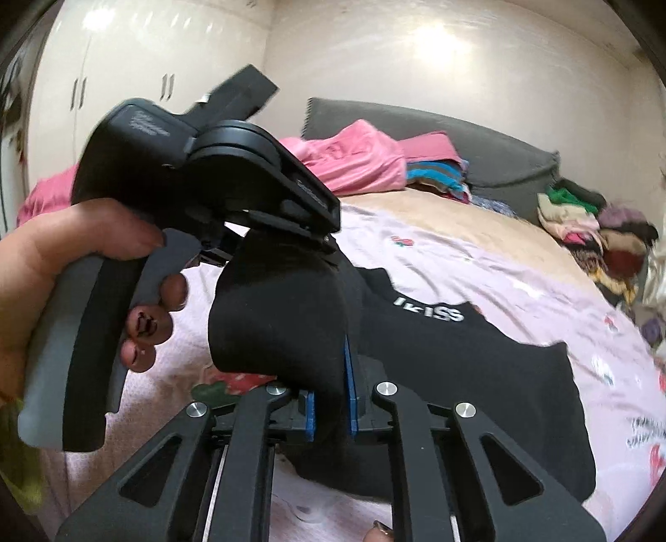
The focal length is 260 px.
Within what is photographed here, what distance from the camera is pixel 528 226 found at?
1246 millimetres

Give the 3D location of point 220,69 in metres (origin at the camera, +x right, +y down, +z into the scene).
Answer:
(-1.048, -1.892, 1.681)

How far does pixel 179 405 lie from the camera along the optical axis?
0.154 meters

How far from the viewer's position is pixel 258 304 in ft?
0.304

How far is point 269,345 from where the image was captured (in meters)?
0.085

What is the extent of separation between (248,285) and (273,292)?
11mm

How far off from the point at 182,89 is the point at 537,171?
2885 mm

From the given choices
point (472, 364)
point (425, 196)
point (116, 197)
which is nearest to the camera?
point (116, 197)

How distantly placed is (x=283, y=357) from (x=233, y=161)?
0.066 m

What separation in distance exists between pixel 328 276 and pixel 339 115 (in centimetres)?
220.9

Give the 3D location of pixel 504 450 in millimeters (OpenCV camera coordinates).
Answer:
(45, 47, 43)

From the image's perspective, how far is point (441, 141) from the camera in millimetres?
1524

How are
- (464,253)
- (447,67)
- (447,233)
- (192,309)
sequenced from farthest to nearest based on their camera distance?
1. (447,67)
2. (447,233)
3. (464,253)
4. (192,309)

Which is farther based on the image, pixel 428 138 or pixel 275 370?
pixel 428 138

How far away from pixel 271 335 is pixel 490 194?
6.512 feet

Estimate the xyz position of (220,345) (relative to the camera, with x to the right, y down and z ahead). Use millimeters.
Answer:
(-44, 29, 90)

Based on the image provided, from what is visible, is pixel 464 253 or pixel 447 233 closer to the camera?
pixel 464 253

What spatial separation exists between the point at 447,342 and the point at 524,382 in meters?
0.101

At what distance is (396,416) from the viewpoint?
0.064 metres

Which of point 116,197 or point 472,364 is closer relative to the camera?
point 116,197

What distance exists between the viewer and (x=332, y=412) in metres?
0.088

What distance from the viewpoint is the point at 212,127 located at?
0.069 metres

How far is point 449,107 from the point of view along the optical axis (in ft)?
5.382
